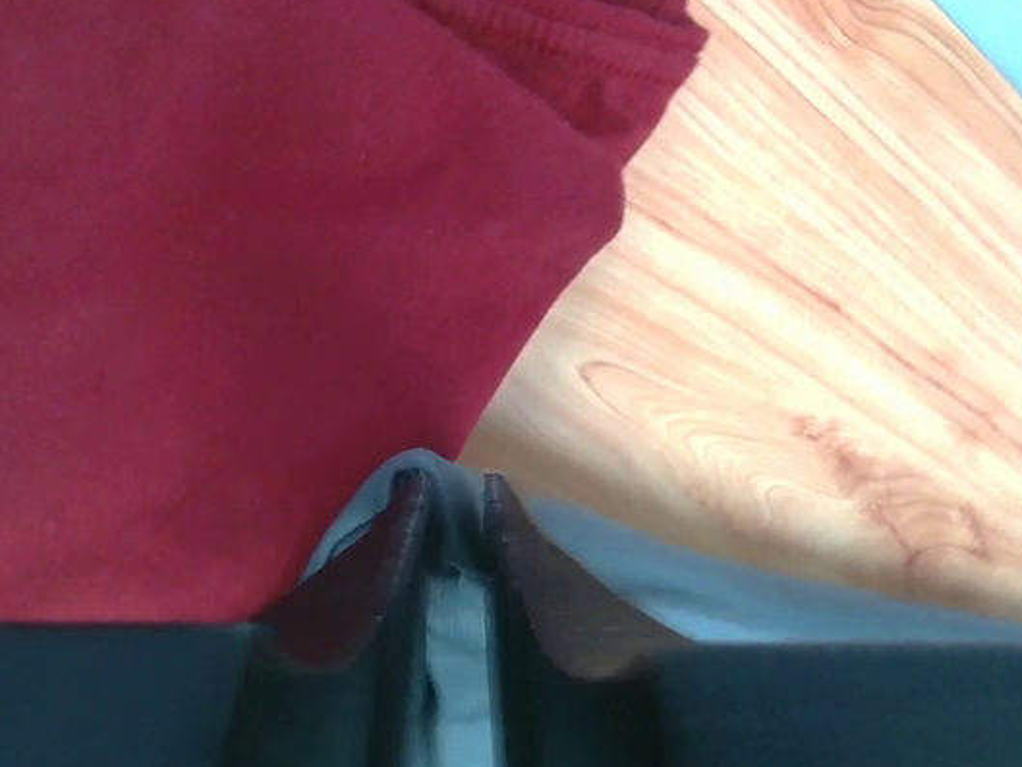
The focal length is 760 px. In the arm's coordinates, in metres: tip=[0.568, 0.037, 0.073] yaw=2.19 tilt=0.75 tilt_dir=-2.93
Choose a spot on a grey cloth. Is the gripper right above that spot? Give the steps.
Grey cloth: pixel (708, 597)
Going straight down, the gripper lands at: (438, 484)
Error right in the image ≈ 0.094 m
Error up in the image ≈ -0.052 m
Image right, in the arm's axes = (cos(yaw), sin(yaw)) = (cos(2.19), sin(2.19)) = (-0.580, 0.814)
Image up, in the arm's axes = (-sin(yaw), cos(yaw)) = (-0.814, -0.580)
Move = error right × image right + error up × image up = 0.094 × (-0.580, 0.814) + (-0.052) × (-0.814, -0.580) = (-0.012, 0.107) m
Target = tip + move = (0.568, 0.037) + (-0.012, 0.107) = (0.556, 0.144) m
Length of the move = √((-0.012)² + 0.107²) = 0.108 m
Lined up (within 0.02 m)? 0.108 ≥ 0.02, so no
